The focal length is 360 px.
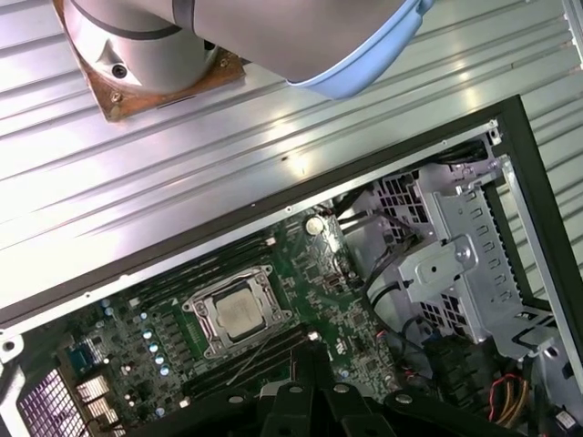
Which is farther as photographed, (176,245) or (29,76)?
(29,76)

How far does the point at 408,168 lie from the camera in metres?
0.366

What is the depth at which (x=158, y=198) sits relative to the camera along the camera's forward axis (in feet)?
1.292

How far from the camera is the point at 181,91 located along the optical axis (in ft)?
1.281

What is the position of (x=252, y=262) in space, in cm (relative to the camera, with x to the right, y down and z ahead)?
(-4.0, 4.4, 39.3)

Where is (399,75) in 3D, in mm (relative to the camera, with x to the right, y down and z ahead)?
(143, -192, 469)

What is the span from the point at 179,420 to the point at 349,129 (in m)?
0.406

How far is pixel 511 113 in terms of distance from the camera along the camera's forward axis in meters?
0.301

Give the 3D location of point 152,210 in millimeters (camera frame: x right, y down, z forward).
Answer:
(-149, -12, 393)

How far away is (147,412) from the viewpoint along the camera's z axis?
36.2cm

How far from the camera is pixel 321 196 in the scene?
0.844ft

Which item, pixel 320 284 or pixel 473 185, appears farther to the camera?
pixel 320 284

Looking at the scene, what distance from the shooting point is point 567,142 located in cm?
53.0

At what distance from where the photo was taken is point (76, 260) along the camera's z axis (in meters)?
0.375

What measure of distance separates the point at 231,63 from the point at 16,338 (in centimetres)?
32.8

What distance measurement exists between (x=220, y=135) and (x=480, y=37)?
39.0cm

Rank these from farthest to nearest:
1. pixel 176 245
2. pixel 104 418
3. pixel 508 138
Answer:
pixel 104 418 → pixel 508 138 → pixel 176 245

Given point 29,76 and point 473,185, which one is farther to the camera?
point 29,76

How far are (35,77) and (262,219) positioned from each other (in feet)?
1.004

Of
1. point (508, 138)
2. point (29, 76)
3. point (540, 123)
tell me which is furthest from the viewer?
point (540, 123)

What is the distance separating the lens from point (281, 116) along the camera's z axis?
42.9 cm

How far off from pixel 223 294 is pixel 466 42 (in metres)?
0.466

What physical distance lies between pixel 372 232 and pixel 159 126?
0.276 meters
